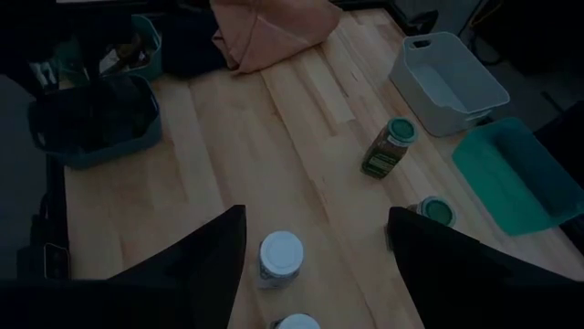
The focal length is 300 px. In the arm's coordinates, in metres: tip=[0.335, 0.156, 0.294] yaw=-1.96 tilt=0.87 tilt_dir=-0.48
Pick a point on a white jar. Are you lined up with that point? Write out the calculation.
White jar: at (280, 256)
Going straight down, the gripper lands at: (275, 297)
Offset right in the picture ≈ -0.001 m
Offset up in the picture ≈ 0.029 m
Picture right, in the arm's axes = (cos(yaw), sin(yaw)) = (cos(-1.96), sin(-1.96)) = (-0.379, -0.925)
Picture up, in the arm's axes = (-sin(yaw), cos(yaw)) = (0.925, -0.379)
Move = offset right × picture right + offset up × picture up = -0.001 × (-0.379, -0.925) + 0.029 × (0.925, -0.379) = (0.027, -0.010) m
Target = tip + move = (0.335, 0.156) + (0.027, -0.010) = (0.362, 0.146) m
Distance to move = √(0.027² + (-0.010)²) = 0.029 m
Lined up (within 0.02 m)? 0.029 ≥ 0.02, so no
